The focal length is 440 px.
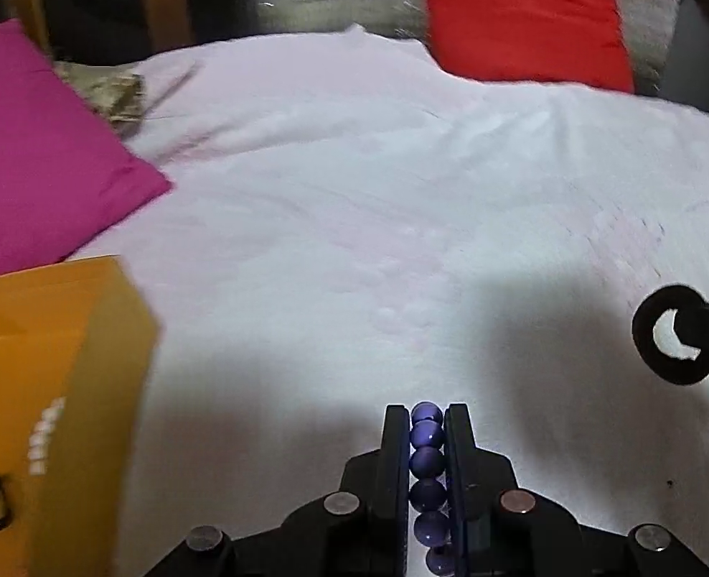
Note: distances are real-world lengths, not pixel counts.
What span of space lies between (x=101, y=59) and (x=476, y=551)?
0.998m

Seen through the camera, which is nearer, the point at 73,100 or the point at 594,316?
the point at 594,316

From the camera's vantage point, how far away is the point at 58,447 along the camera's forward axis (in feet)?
0.511

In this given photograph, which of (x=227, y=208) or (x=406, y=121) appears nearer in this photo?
(x=227, y=208)

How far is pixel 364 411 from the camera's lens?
0.719 feet

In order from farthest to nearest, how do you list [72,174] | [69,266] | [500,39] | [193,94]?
[500,39], [193,94], [72,174], [69,266]

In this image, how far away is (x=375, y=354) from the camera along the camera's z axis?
246 millimetres

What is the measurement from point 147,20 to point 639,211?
868 mm

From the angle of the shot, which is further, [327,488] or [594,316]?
[594,316]

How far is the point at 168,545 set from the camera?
17.3 centimetres

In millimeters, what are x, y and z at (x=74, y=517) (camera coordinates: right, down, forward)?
(-133, 101, 152)

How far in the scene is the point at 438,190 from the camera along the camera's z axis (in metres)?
0.359

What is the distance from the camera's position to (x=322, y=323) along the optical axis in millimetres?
265

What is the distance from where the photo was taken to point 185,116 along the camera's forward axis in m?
0.496

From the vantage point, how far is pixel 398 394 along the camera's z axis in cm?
22.5

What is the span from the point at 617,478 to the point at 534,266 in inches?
6.14

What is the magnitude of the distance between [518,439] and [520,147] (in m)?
0.320

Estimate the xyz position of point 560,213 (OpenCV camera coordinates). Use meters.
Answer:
(0.163, -0.062, 0.321)

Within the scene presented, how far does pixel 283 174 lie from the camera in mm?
414

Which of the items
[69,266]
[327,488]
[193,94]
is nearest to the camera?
[327,488]

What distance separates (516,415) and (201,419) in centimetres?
16.8

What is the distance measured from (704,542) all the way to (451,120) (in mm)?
477

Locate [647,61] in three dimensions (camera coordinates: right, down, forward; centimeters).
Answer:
(68.1, -56.6, 78.5)
